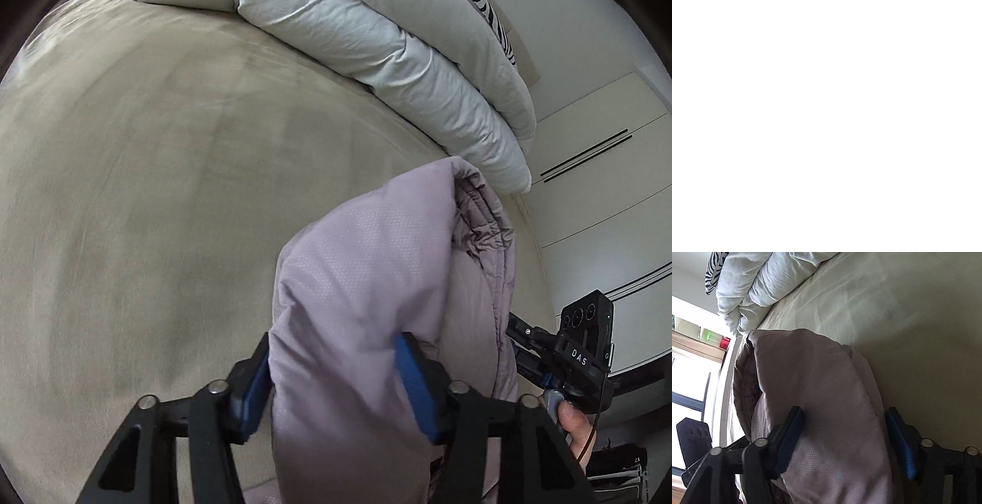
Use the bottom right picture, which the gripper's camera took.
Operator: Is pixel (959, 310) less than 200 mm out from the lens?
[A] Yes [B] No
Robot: [A] Yes
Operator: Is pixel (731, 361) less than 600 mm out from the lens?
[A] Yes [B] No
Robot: [B] No
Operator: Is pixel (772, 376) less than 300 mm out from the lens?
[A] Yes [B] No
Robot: [A] Yes
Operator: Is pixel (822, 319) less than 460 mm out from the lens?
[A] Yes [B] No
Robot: [A] Yes
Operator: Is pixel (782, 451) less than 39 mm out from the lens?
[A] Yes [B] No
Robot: [B] No
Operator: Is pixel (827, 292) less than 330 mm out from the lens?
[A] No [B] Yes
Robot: [B] Yes
